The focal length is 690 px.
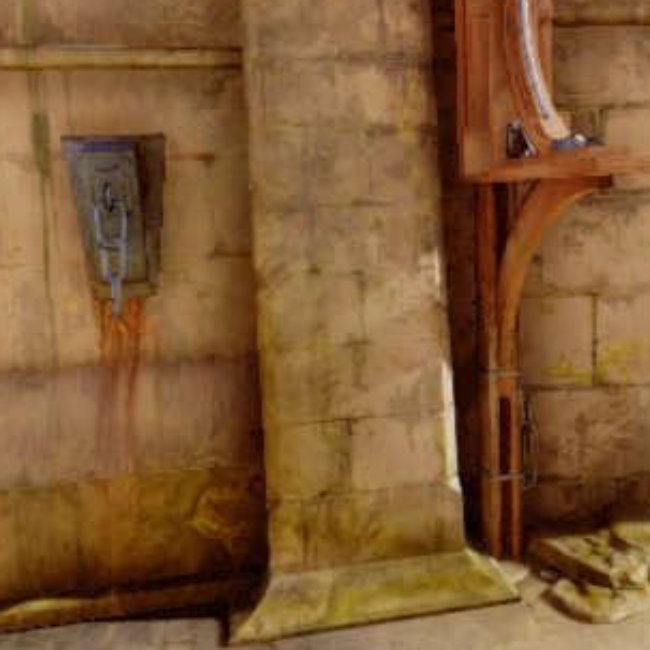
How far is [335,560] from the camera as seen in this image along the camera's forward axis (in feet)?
13.0

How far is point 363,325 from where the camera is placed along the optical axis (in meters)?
3.88

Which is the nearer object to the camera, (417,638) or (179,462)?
(417,638)

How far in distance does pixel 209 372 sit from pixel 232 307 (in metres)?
0.42

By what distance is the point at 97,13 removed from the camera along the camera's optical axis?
155 inches

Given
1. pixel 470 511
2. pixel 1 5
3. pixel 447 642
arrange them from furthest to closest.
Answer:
pixel 470 511 → pixel 1 5 → pixel 447 642

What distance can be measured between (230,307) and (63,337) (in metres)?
0.99

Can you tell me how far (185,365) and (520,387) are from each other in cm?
206

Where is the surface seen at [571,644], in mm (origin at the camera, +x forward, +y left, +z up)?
(3484, -1245, -1580)

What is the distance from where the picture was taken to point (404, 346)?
12.8 ft

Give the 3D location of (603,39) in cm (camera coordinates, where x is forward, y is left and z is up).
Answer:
(393, -172, 175)

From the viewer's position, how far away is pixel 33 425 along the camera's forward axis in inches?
163

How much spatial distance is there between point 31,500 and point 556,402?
10.3 ft

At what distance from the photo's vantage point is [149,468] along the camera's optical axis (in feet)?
13.3

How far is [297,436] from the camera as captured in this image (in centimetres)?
388

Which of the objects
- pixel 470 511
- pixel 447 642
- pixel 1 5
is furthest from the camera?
pixel 470 511

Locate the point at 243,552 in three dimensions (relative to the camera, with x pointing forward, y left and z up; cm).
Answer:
(419, 45, -130)

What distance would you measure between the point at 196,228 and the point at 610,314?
265 centimetres

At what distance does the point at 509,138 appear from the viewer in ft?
11.4

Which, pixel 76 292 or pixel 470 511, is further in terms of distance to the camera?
pixel 470 511

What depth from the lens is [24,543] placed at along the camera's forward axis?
4.04m

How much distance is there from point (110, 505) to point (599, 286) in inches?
125

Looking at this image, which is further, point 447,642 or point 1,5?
point 1,5
